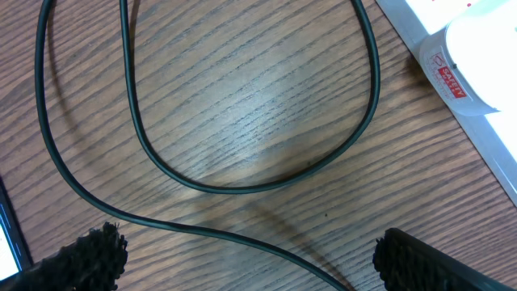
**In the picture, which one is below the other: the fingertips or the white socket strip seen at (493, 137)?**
the fingertips

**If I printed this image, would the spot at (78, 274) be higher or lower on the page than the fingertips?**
lower

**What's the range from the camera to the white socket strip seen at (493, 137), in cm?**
14.5

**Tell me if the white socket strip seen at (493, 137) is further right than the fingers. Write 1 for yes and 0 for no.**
1

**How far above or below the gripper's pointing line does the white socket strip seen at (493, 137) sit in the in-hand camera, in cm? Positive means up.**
1.4

